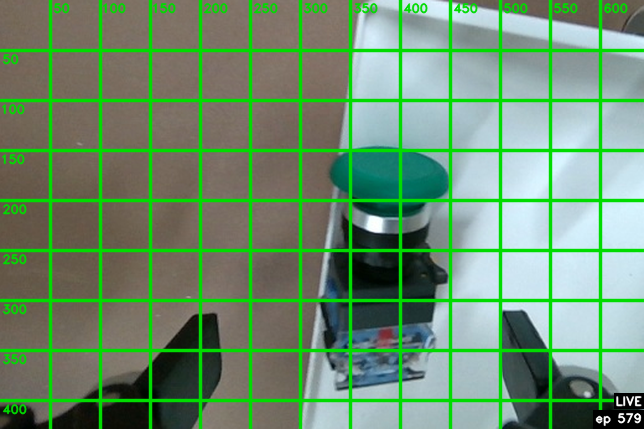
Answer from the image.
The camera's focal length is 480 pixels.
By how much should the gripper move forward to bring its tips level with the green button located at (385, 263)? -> about 0.026 metres
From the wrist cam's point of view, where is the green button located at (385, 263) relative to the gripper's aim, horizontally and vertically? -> 0.009 metres right; 0.011 metres up
